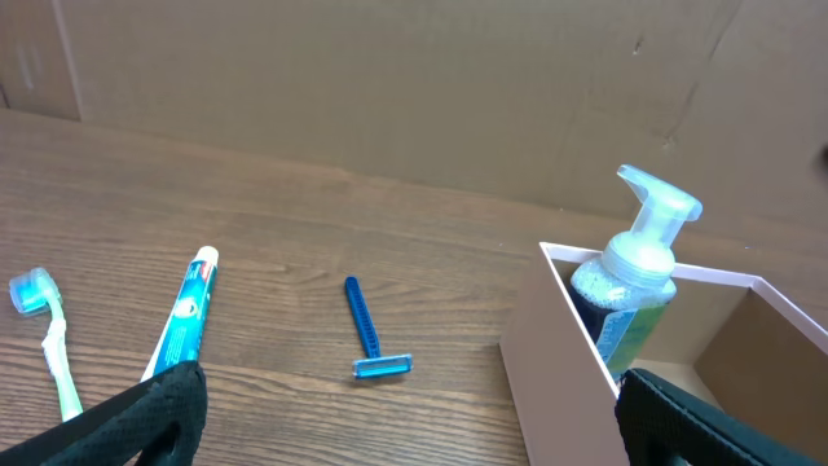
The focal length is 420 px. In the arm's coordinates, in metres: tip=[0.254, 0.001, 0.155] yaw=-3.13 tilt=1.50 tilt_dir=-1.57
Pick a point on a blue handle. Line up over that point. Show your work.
Blue handle: pixel (360, 312)
Where the gripper would land: below the picture
Offset right in the picture ≈ -0.014 m
Offset up in the picture ≈ 0.205 m
Picture right, in the arm's axes = (cos(yaw), sin(yaw)) = (cos(-3.13), sin(-3.13)) = (-1.000, -0.012)
Picture up, in the arm's axes = (-sin(yaw), cos(yaw)) = (0.012, -1.000)
Move = offset right · picture right + offset up · picture up = -0.014 · (-1.000, -0.012) + 0.205 · (0.012, -1.000) = (0.016, -0.205) m
Target = tip + move = (0.254, 0.001) + (0.016, -0.205) = (0.270, -0.204) m
Length of the move = √(0.016² + (-0.205)²) = 0.206 m
Lined up before moving (within 0.02 m)? 0.206 ≥ 0.02, so no
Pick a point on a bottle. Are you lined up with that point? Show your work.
Bottle: pixel (622, 286)
Where the gripper would land: below the picture
Offset right in the picture ≈ 0.150 m
Offset up in the picture ≈ 0.152 m
Picture right, in the arm's axes = (cos(yaw), sin(yaw)) = (cos(-3.13), sin(-3.13)) = (-1.000, -0.012)
Picture up, in the arm's axes = (-sin(yaw), cos(yaw)) = (0.012, -1.000)
Move = offset right · picture right + offset up · picture up = 0.150 · (-1.000, -0.012) + 0.152 · (0.012, -1.000) = (-0.148, -0.154) m
Target = tip + move = (0.254, 0.001) + (-0.148, -0.154) = (0.106, -0.153) m
Length of the move = √((-0.148)² + (-0.154)²) = 0.214 m
Lined up (within 0.02 m)? 0.214 ≥ 0.02, so no
